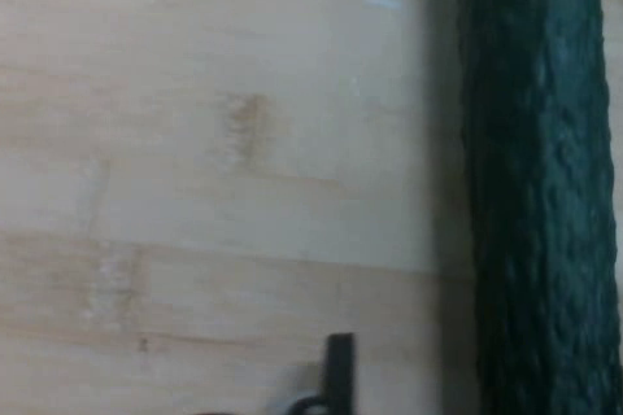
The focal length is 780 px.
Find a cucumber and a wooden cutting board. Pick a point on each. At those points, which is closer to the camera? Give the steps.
Cucumber: at (534, 90), depth ≈ 19.3 cm
Wooden cutting board: at (214, 158), depth ≈ 22.3 cm
Comparison: 19.3 < 22.3
Closer to the camera: cucumber
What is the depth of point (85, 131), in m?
0.224
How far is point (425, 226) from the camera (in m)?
0.220
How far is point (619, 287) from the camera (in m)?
0.218
